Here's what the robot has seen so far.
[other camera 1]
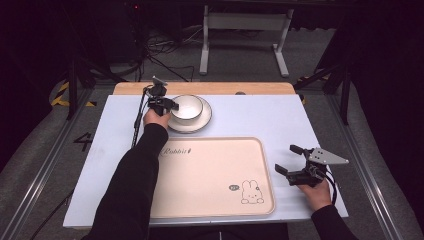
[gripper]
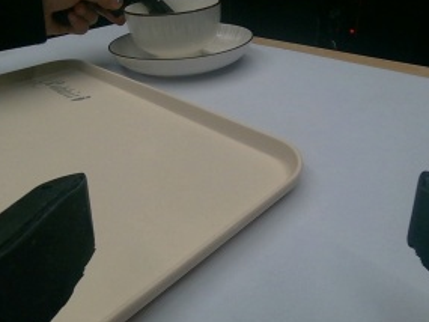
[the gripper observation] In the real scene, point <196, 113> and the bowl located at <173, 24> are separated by 5.5 in, point to point.
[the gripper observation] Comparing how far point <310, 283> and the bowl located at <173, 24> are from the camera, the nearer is point <310, 283>.
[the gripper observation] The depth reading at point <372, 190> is 7.8 in.
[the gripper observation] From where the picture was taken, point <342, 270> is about 6.0 in away.
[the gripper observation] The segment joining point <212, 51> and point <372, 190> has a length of 11.5 in.
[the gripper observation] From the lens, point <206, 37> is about 15.0 in away.
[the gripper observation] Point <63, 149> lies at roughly 10.0 in from the camera.
